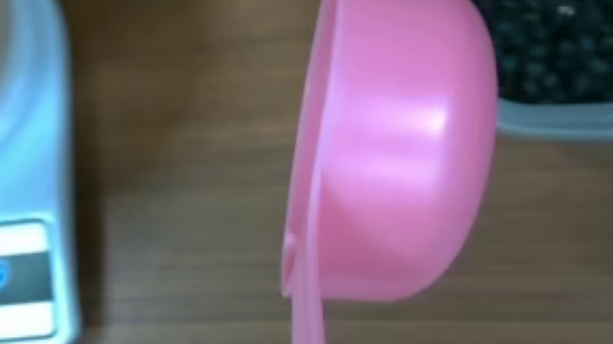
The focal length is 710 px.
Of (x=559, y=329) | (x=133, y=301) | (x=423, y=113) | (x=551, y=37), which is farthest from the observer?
(x=133, y=301)

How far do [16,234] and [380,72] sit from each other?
26.9 cm

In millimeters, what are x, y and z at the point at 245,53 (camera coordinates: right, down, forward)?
(-30, -60, 352)

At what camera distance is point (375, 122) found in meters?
0.106

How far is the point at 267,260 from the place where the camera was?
33.4 centimetres

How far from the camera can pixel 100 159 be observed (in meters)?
0.353

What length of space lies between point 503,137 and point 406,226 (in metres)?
0.234

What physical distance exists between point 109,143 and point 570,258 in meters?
0.228

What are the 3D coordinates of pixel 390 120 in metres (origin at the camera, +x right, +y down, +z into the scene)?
(0.013, -0.008, 0.106)

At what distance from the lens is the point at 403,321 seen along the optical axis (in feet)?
1.056

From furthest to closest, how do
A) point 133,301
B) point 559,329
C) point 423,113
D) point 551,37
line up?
1. point 133,301
2. point 559,329
3. point 551,37
4. point 423,113

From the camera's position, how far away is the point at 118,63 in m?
0.360

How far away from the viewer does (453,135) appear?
0.107 meters

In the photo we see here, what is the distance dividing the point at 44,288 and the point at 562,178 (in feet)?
0.803

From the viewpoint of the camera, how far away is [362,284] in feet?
0.392

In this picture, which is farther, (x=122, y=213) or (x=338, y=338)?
(x=122, y=213)

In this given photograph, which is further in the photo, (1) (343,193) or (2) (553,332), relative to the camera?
(2) (553,332)

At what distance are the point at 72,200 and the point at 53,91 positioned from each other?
0.177 ft

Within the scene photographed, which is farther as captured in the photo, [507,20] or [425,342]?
[425,342]

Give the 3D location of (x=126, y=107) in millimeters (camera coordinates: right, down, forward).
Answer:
(-90, -33, 355)

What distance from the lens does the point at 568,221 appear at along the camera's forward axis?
32.0cm

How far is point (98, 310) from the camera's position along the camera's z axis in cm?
34.0
